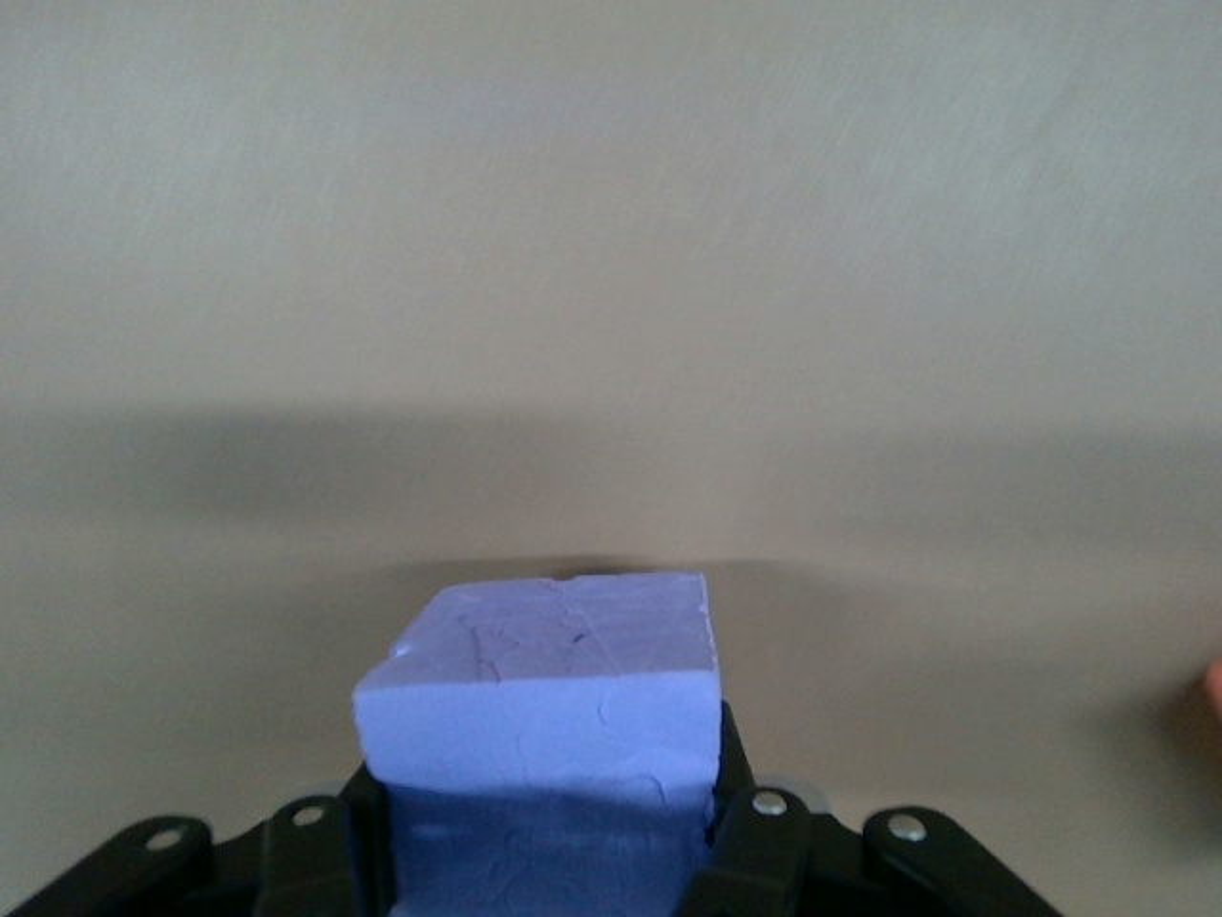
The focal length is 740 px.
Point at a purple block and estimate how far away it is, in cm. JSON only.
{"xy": [541, 717], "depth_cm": 11.3}
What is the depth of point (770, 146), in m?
0.183
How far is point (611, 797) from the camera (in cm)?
11.5
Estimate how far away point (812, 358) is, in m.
0.194
